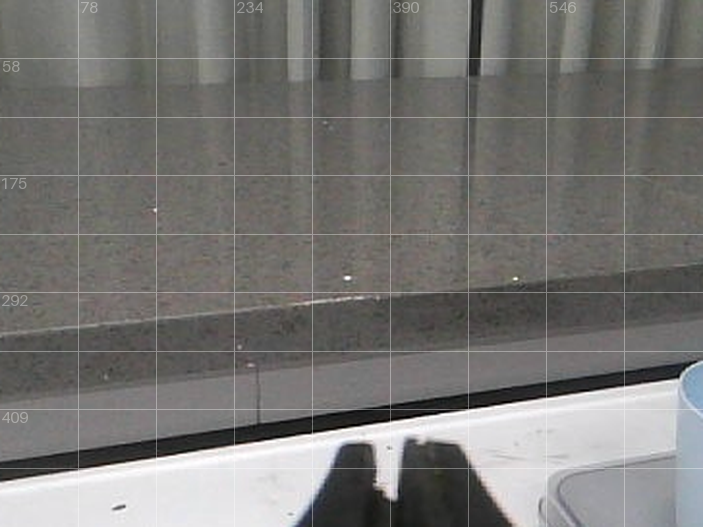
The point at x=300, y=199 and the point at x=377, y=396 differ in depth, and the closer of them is the point at x=377, y=396.
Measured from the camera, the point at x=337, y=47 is 47.4 inches away.
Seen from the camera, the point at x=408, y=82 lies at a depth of 47.0 inches.
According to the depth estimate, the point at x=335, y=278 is 24.2 inches from the camera.
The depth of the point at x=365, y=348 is 23.8 inches.
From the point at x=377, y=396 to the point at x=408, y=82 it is 25.5 inches.
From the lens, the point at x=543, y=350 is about 25.6 inches away.
